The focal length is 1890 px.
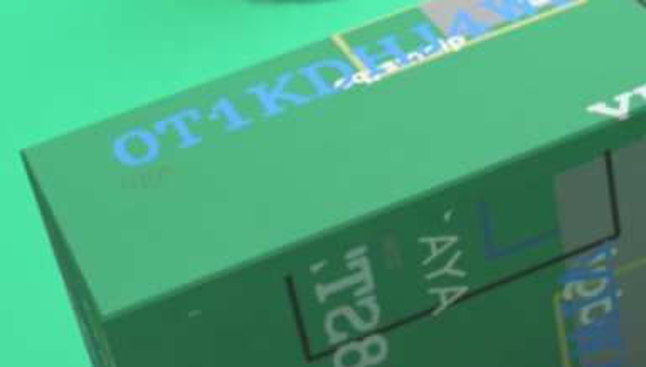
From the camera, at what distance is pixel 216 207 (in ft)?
1.24

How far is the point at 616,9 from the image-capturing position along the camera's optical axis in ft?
1.34

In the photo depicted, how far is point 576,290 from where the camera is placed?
15.57 inches

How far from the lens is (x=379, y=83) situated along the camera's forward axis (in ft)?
1.32

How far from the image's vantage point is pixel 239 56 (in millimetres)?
587

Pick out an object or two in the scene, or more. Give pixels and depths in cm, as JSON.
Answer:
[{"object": "box", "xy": [455, 241], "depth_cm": 37.7}]

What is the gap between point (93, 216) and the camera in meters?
0.38

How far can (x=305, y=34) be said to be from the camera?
0.59m

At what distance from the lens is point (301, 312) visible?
0.37 metres

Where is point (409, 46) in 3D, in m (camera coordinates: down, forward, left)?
(-0.030, 0.413, -0.019)

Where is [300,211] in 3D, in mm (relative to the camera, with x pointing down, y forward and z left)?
(5, 371, 4)
